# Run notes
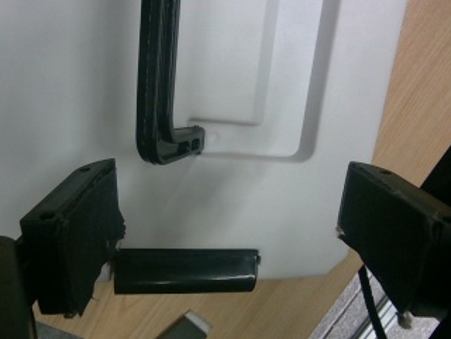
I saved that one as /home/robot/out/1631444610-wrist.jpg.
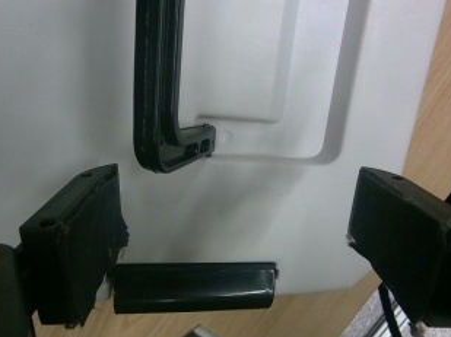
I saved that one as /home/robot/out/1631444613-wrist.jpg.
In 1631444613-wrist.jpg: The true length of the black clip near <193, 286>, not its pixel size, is 7 centimeters.
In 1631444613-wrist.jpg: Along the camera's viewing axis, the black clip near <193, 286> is 13 centimeters out.
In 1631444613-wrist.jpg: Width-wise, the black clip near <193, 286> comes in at 2 centimeters.
